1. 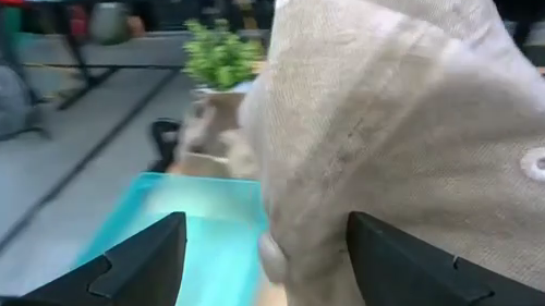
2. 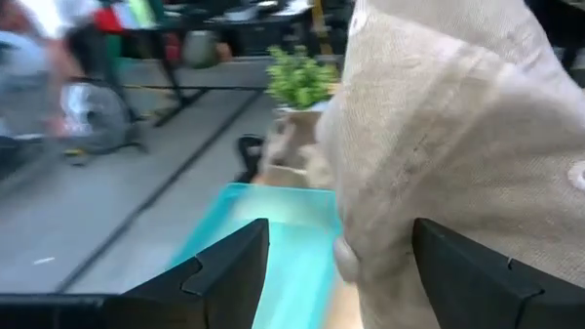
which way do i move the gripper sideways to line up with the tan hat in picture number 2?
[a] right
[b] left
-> [a]
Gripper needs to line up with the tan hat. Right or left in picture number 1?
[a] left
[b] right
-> [b]
